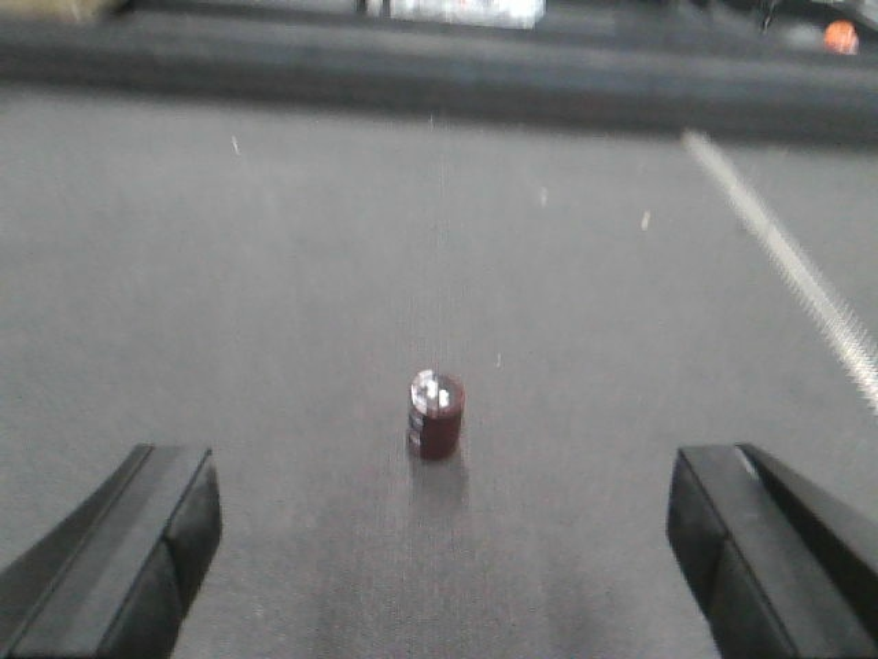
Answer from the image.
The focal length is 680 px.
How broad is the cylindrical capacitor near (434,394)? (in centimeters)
~2.9 cm
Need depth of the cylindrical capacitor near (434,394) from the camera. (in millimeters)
~366 mm
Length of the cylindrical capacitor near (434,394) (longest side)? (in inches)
~1.9 in
